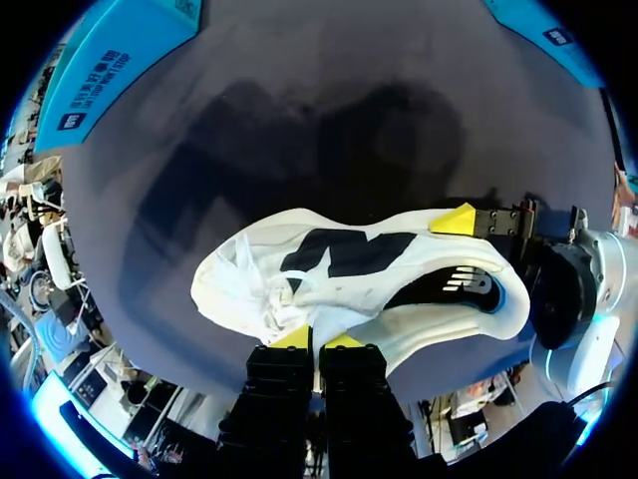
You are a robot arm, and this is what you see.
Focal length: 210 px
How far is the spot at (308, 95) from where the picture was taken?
approximately 15.6 centimetres
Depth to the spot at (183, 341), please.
approximately 29.1 centimetres
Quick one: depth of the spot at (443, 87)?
approximately 13.5 centimetres
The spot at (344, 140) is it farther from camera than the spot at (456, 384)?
no
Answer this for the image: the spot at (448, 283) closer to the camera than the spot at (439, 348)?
yes
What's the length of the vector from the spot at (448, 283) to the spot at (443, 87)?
approximately 19.1 centimetres
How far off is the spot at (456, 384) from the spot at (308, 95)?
approximately 50.3 centimetres
